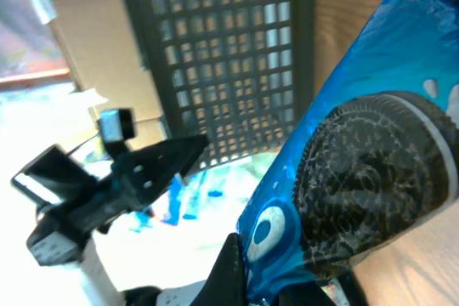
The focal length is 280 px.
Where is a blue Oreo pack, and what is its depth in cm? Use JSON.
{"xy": [409, 135], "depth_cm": 6.3}
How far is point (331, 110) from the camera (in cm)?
7.1
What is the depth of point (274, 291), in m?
0.064
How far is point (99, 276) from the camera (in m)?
0.449
